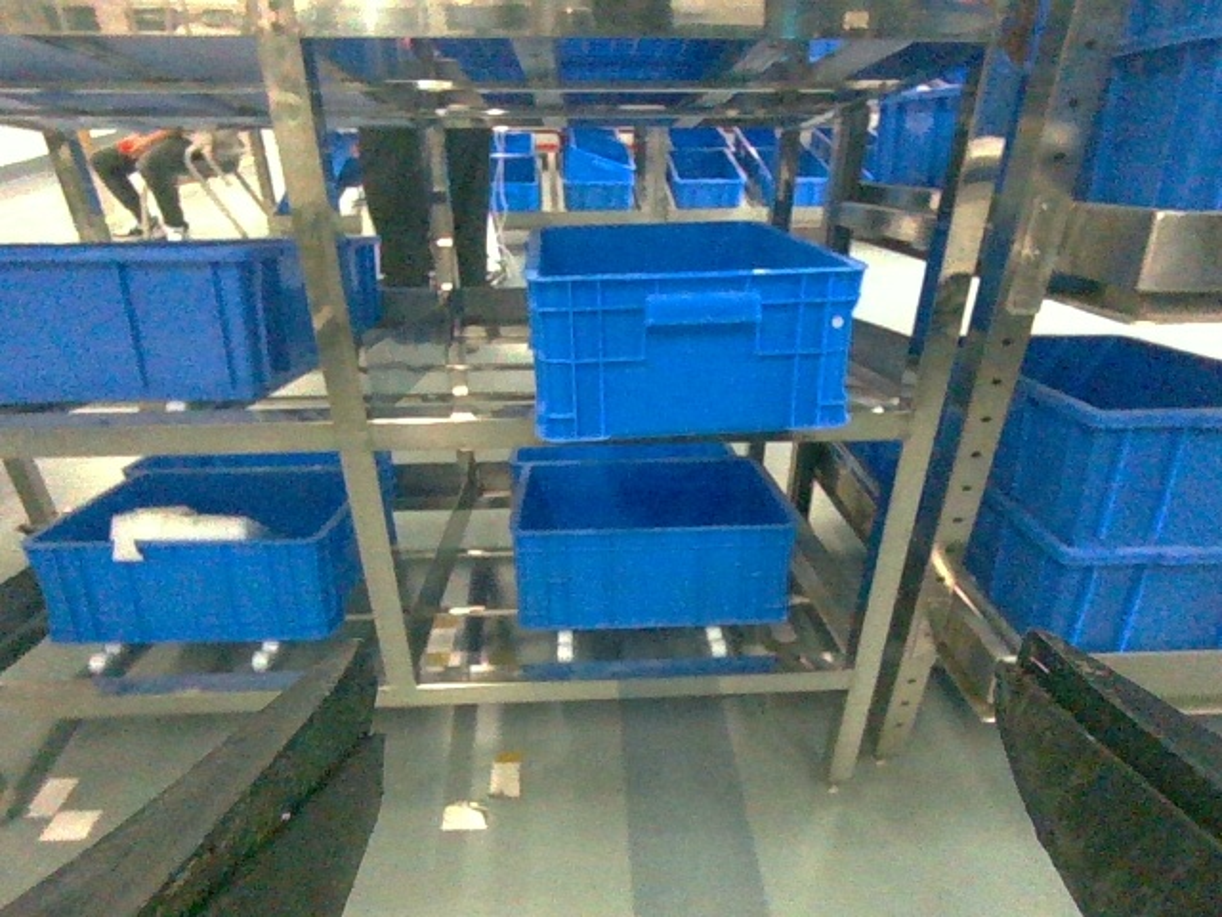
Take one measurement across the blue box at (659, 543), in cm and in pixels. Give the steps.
Physical size ~ 40.3 cm
Endpoints: (514, 547), (793, 541)
Size in pixels = sqrt((793 - 514)**2 + (547 - 541)**2) = 279 px
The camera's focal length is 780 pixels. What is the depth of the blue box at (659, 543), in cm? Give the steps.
Distance = focal length * physical size / size in pixels = 780 * 40.3 / 279 = 112.7 cm
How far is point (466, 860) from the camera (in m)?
1.131
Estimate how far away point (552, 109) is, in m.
1.142
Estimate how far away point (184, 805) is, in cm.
6.9
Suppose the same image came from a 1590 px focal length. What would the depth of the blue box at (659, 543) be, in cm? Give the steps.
Distance = focal length * physical size / size in pixels = 1590 * 40.3 / 279 = 229.7 cm
